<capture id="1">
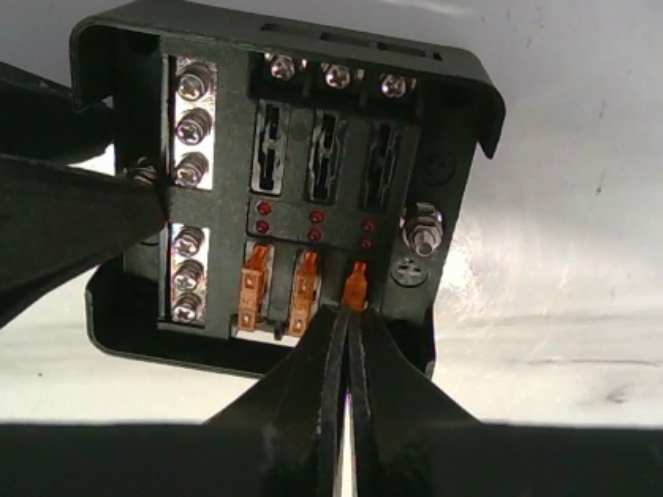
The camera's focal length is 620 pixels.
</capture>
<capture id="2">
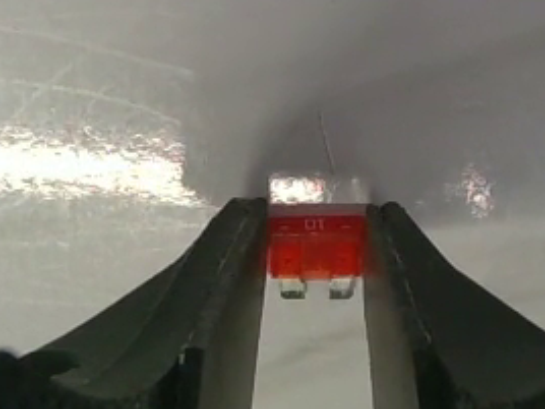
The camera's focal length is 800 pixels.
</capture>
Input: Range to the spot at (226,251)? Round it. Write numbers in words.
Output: eleven centimetres
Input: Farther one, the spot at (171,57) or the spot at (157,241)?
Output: the spot at (157,241)
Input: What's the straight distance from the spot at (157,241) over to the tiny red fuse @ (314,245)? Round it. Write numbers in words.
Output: three centimetres
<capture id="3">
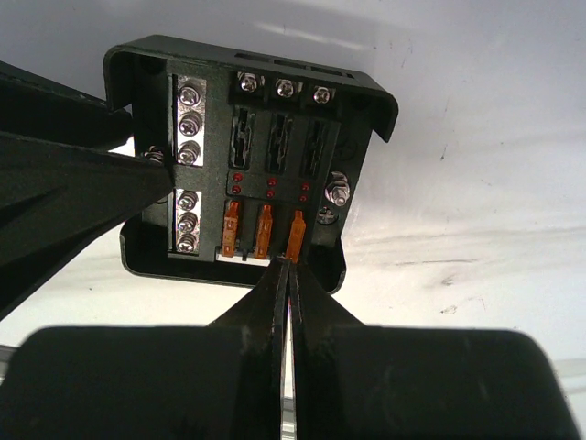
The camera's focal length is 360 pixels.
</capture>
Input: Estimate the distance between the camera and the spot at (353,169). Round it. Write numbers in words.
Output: fourteen centimetres
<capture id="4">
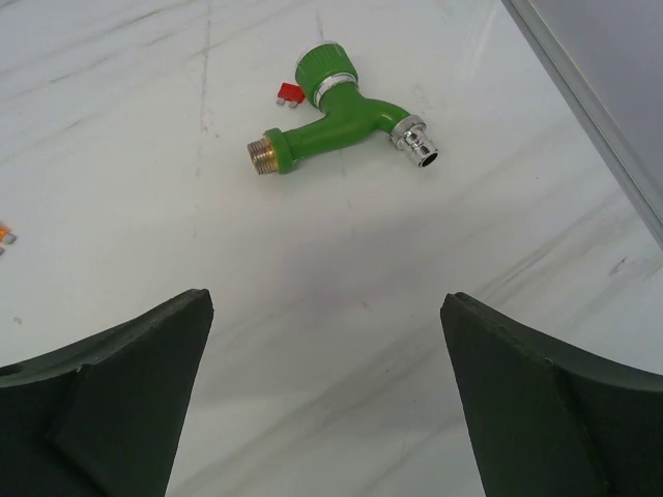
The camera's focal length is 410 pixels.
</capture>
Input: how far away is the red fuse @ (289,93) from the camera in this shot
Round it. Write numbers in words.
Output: twenty-eight centimetres
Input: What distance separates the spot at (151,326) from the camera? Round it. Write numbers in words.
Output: ten centimetres
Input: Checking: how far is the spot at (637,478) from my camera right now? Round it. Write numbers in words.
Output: six centimetres
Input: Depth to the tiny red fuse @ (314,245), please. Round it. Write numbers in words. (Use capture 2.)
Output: fourteen centimetres
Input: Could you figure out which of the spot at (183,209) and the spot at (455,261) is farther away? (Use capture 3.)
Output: the spot at (455,261)
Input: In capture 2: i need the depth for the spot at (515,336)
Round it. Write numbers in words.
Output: eight centimetres
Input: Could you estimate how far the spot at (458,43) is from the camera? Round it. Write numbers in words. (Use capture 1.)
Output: fourteen centimetres
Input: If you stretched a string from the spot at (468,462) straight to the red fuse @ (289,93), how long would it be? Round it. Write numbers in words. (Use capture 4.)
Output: twenty-five centimetres
